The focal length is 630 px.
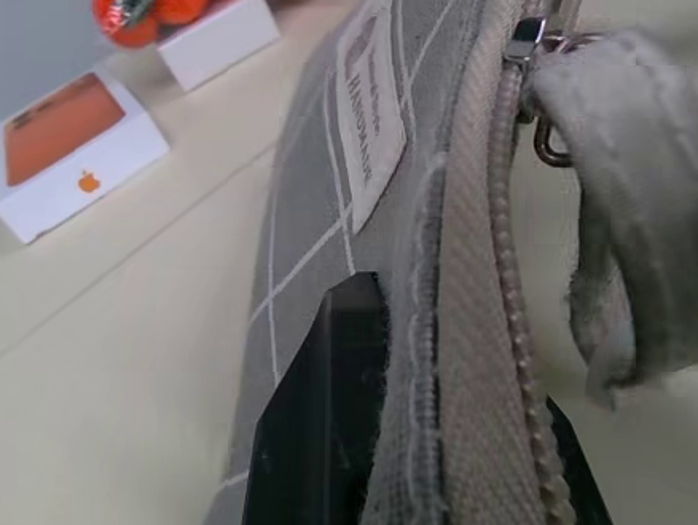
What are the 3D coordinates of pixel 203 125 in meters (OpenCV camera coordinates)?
(-0.084, -0.079, 0.357)

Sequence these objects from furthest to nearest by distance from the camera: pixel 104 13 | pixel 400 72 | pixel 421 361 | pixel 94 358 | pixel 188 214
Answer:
pixel 104 13
pixel 188 214
pixel 94 358
pixel 400 72
pixel 421 361

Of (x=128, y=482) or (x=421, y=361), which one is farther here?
(x=128, y=482)

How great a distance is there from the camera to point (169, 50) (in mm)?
390

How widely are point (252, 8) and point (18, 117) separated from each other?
0.614 feet

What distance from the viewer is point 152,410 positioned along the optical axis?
0.193 meters

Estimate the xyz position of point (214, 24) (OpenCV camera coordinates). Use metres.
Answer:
(-0.084, -0.149, 0.387)

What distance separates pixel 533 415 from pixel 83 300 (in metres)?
0.244

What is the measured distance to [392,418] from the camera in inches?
2.41

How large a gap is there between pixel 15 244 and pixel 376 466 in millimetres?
348

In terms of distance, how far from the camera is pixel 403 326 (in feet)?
0.212

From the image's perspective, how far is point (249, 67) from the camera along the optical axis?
0.394m

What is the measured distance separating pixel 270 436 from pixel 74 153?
30.1 centimetres

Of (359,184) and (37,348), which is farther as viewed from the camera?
(37,348)

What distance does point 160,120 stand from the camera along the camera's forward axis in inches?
15.38

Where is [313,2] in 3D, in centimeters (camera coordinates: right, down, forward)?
(-2.5, -18.2, 43.4)

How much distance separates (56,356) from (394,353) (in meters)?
0.213

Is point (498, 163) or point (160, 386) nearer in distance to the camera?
point (498, 163)

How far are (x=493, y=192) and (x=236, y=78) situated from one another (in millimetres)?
351

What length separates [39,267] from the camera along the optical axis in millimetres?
313

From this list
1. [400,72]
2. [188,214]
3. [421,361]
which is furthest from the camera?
[188,214]

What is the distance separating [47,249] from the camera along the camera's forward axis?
0.324m

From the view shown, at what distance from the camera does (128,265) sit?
0.891 ft
